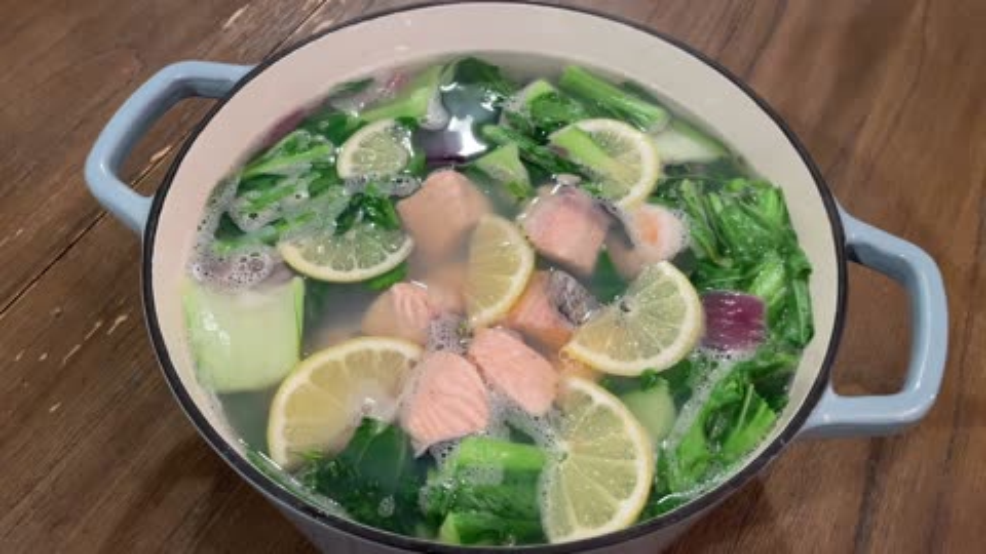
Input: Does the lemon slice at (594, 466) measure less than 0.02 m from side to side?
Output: no
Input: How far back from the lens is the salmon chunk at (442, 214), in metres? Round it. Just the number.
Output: 0.67
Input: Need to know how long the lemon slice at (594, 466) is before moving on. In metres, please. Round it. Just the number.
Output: 0.06
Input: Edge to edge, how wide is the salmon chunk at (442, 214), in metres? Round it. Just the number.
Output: 0.04
